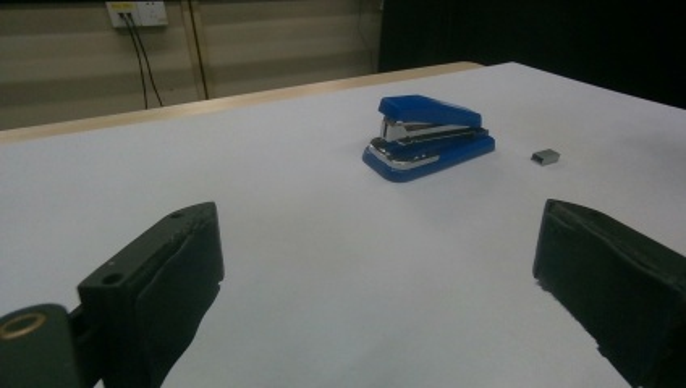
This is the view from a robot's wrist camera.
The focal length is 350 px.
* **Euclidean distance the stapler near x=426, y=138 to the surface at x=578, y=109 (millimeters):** 283
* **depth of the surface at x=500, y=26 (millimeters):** 1066
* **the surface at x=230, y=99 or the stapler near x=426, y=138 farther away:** surface at x=230, y=99
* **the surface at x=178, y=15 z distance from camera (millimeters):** 1266
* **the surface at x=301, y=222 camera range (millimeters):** 251
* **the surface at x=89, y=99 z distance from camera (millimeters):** 1204
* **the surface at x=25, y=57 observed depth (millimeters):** 1063
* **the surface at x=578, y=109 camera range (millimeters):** 457
